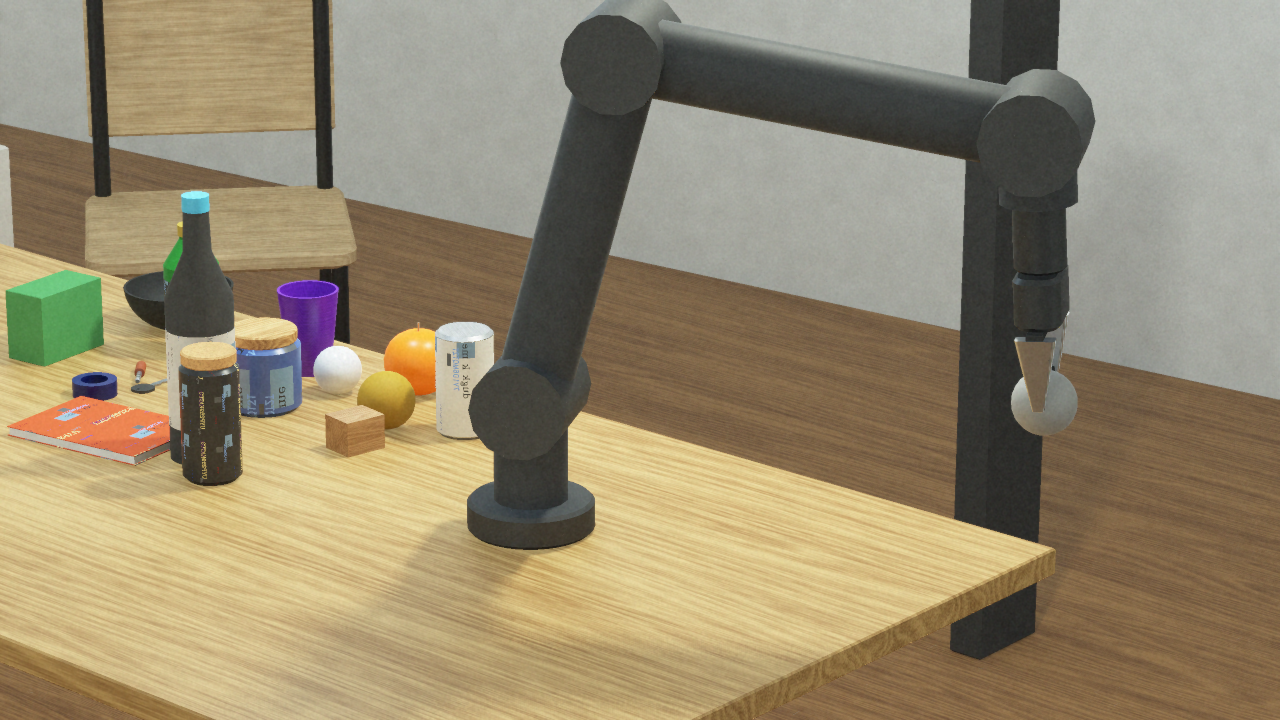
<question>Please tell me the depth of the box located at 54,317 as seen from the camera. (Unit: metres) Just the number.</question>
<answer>4.28</answer>
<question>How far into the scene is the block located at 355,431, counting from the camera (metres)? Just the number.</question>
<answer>3.98</answer>
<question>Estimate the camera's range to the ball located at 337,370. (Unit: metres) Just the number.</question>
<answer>4.16</answer>
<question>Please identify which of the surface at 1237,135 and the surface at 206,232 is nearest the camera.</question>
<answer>surface at 206,232</answer>
